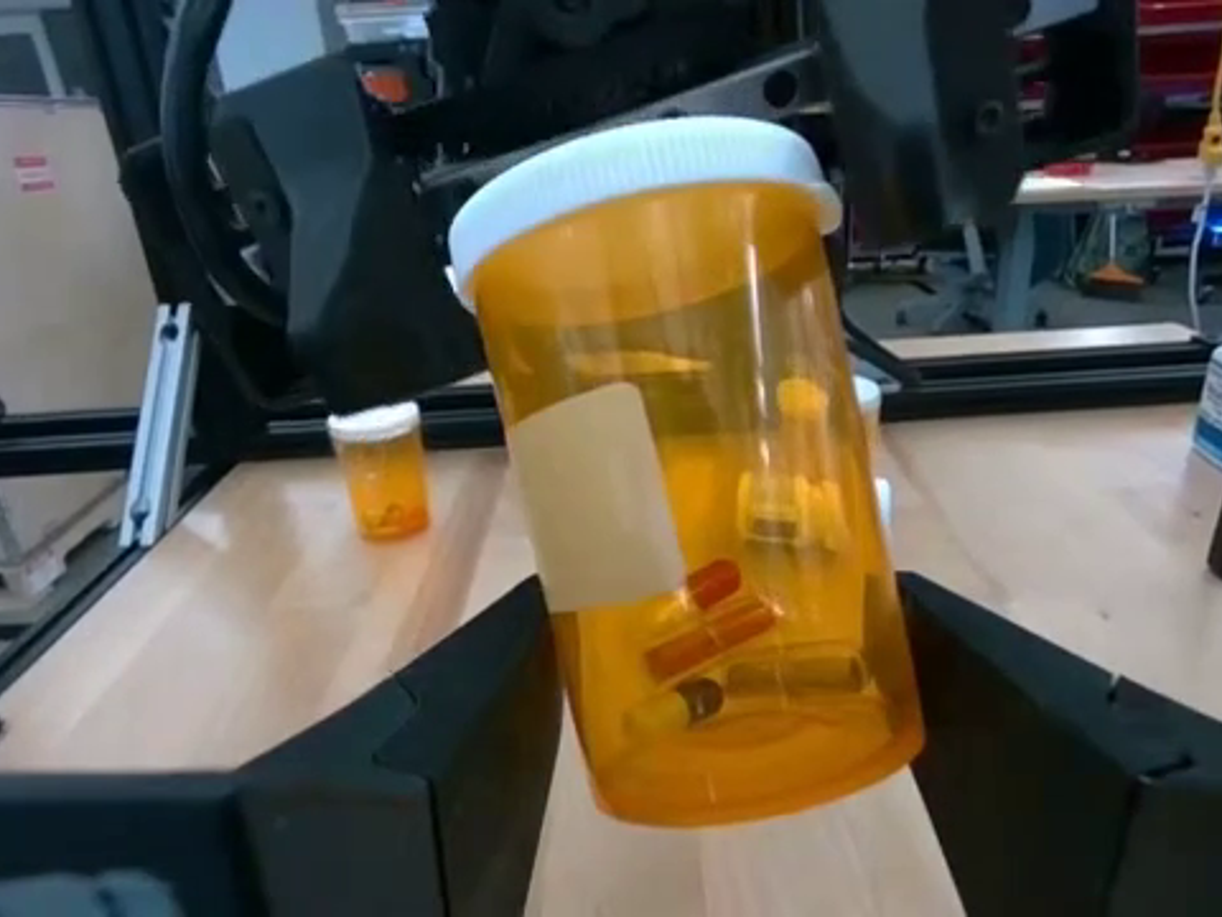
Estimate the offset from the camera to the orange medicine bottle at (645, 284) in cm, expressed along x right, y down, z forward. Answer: (0.0, -1.8, 8.2)
